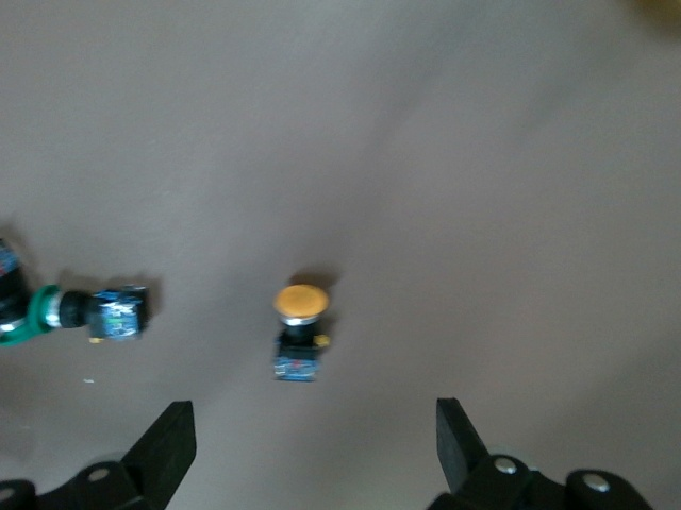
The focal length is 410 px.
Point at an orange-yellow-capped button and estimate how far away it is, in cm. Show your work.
Position in the image: (299, 302)
Edge pixels: (275, 301), (328, 301)
Size in pixels = 328 - 275 = 53 px
Real size ≈ 4.1 cm
Distance = focal length * real size / size in pixels = 410 * 4.1 / 53 = 31.7 cm
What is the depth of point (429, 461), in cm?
43.2
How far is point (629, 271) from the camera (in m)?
0.339
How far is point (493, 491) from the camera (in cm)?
9.4
